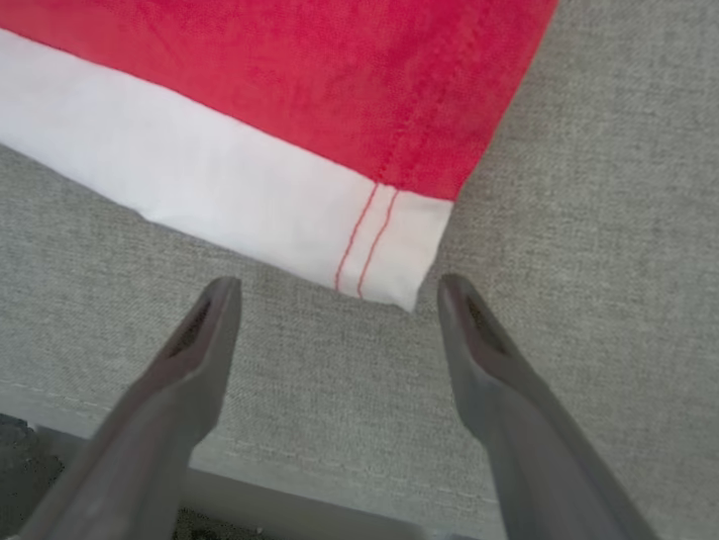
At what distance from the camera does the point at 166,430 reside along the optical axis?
73 mm

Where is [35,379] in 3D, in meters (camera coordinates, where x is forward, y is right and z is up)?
(0.153, -0.101, -0.034)

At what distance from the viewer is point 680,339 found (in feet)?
0.355

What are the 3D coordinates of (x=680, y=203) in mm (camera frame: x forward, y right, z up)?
(103, 67, 14)

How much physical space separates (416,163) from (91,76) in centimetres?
7.9

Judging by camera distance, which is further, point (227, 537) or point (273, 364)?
point (227, 537)

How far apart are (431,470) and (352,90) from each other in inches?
3.85

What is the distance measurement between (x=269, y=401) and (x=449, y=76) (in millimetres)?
94

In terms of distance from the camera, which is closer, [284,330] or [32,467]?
[284,330]

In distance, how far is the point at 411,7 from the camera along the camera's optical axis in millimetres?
97

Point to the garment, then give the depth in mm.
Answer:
(274, 27), 103 mm

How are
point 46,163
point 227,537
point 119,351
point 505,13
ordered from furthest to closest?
1. point 227,537
2. point 119,351
3. point 46,163
4. point 505,13

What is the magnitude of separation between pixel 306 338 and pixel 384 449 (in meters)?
0.037

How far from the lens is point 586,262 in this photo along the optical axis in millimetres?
108

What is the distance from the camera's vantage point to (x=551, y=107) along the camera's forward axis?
0.341 ft

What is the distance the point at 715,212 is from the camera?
10.2cm

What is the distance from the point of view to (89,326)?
0.458ft

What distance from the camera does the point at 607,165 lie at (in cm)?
10.4
